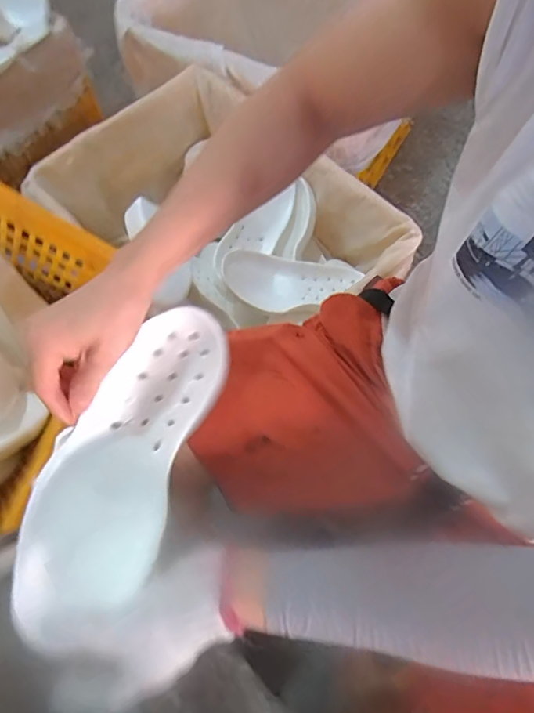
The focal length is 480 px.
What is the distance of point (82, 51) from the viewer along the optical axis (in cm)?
127.4

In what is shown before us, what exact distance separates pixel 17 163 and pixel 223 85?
2.141 ft

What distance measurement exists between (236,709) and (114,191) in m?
1.008

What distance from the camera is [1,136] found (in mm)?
1136

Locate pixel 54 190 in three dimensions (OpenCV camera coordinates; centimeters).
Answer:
(-44.3, -34.7, 99.1)

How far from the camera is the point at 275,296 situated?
2.885 feet

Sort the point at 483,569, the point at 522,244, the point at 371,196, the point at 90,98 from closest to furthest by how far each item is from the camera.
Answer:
the point at 522,244 < the point at 483,569 < the point at 371,196 < the point at 90,98

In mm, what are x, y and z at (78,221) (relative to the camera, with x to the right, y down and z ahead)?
(-423, -304, 1069)

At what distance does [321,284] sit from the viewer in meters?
0.930

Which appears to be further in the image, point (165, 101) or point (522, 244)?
point (165, 101)

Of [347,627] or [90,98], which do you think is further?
[90,98]

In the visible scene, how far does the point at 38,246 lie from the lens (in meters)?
0.707

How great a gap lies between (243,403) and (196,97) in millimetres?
848

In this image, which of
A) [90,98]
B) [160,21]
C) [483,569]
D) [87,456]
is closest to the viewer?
[483,569]

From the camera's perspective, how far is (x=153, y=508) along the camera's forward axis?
0.406 m

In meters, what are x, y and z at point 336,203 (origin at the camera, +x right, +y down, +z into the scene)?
(0.143, -0.316, 0.983)

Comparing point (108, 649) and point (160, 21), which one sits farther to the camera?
point (160, 21)

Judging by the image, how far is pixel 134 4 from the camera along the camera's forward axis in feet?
3.753

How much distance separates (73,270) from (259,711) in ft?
2.138

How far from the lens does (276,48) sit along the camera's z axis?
1.424 metres

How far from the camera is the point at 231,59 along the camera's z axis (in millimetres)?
1079

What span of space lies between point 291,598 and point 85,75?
1442 mm

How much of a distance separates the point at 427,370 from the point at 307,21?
1.447 meters
